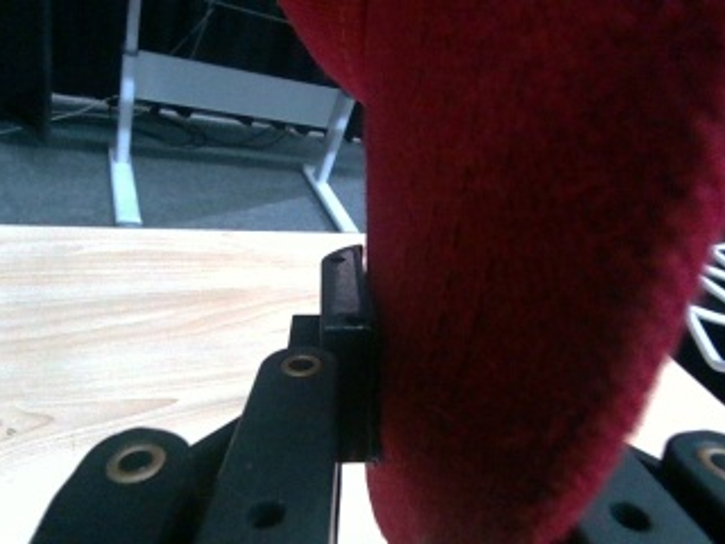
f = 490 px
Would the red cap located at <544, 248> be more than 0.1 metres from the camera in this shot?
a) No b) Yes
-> a)
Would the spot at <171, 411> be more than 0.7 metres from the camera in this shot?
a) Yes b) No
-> b)
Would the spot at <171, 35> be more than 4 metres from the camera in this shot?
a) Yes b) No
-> b)
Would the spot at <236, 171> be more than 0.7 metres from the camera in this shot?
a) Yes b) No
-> a)
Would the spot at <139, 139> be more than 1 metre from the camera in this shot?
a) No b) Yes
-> b)
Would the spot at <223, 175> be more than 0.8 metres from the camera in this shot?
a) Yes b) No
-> a)
